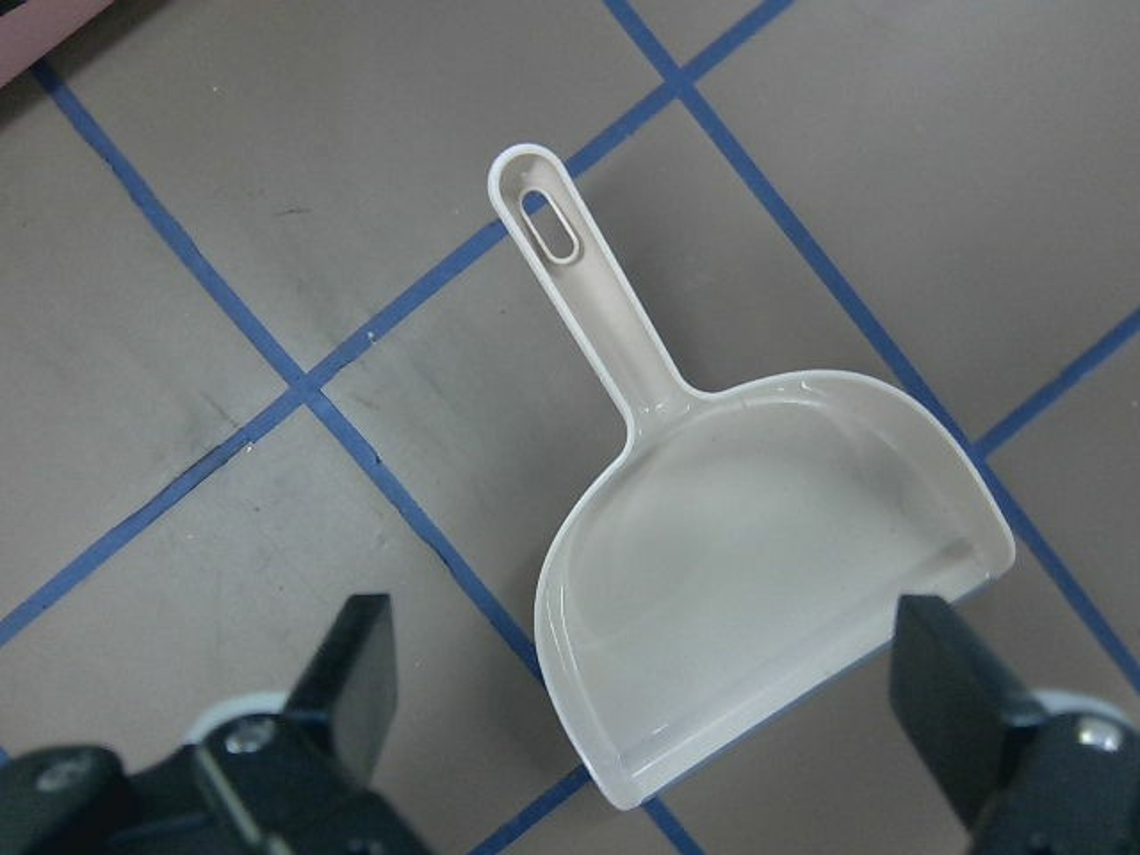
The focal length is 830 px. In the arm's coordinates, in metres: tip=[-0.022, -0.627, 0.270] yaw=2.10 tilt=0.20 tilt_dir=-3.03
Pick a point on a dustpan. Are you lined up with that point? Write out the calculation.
Dustpan: at (734, 561)
Spot straight below the gripper: (577, 490)
Gap right in the picture ~ 0.079 m
Gap up in the picture ~ -0.038 m
Picture right, in the arm's axes = (cos(yaw), sin(yaw)) = (cos(2.10), sin(2.10)) = (-0.505, 0.863)
Picture up, in the arm's axes = (-sin(yaw), cos(yaw)) = (-0.863, -0.505)
Move = gap right * picture right + gap up * picture up = 0.079 * (-0.505, 0.863) + (-0.038) * (-0.863, -0.505) = (-0.007, 0.087) m
Goal = tip + move = (-0.022, -0.627) + (-0.007, 0.087) = (-0.029, -0.540) m
Distance to move = sqrt((-0.007)**2 + 0.087**2) = 0.087 m
Lined up (within 0.02 m)? 0.087 >= 0.02, so no
